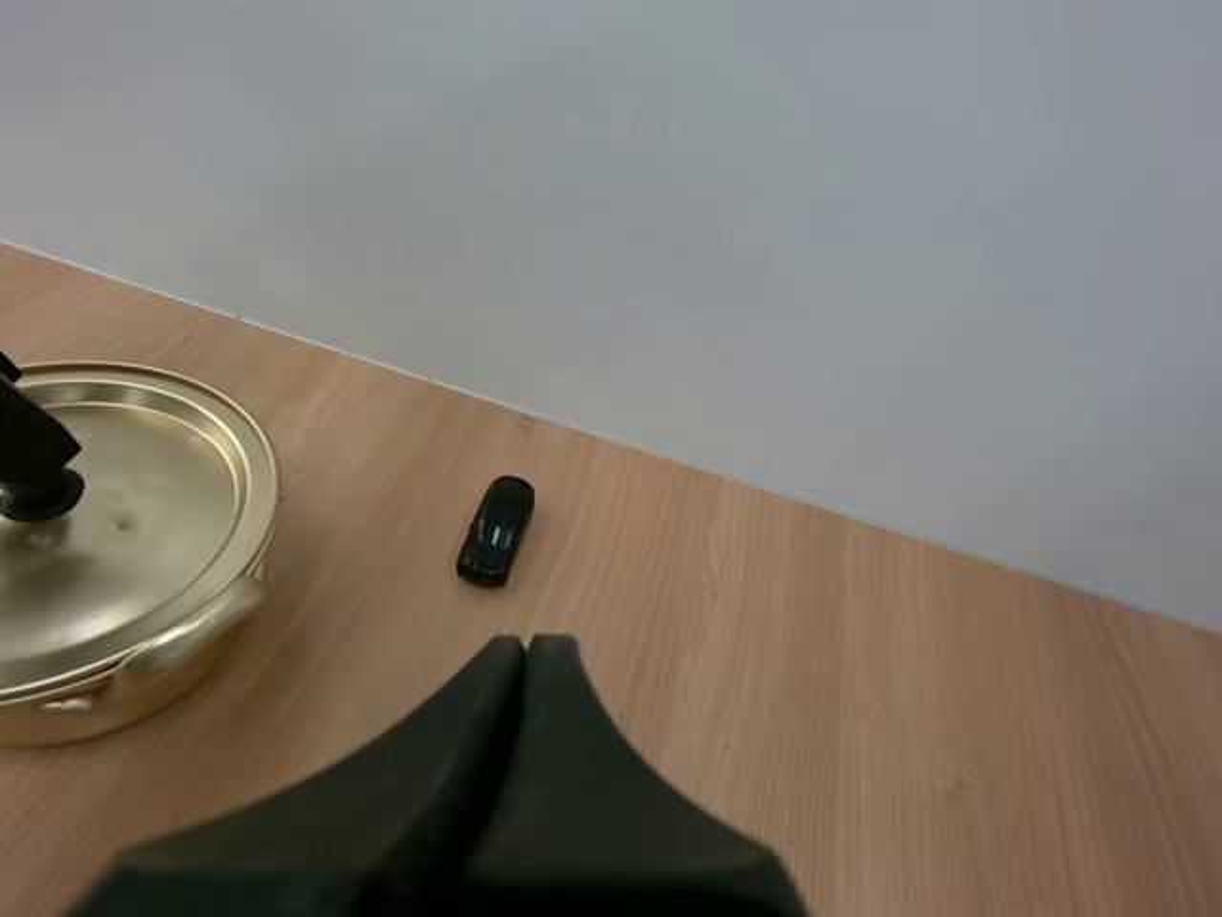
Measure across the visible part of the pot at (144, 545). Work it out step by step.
True span: about 15.6 cm
Opposite edges: (139, 367), (139, 717)
Span in pixels = 717 - 367 = 350 px
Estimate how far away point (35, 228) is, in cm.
49.1
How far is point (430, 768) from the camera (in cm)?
7.1
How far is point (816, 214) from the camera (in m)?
0.360
